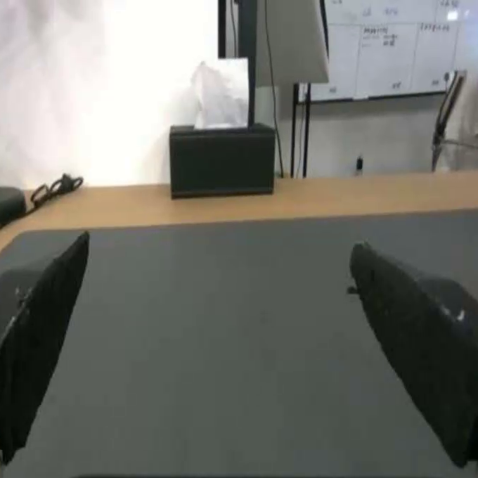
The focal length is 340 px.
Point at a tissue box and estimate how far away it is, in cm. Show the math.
Location: (228, 160)
Edge pixels: (170, 162), (273, 160)
Size in the image = sqrt((273 - 170)^2 + (162 - 160)^2) = 103 px
Physical size: about 20.0 cm
Depth = focal length * physical size / size in the image = 340 * 20.0 / 103 = 66.0 cm
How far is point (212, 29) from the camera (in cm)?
71.8
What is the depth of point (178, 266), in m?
0.438
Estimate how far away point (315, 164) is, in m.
2.995
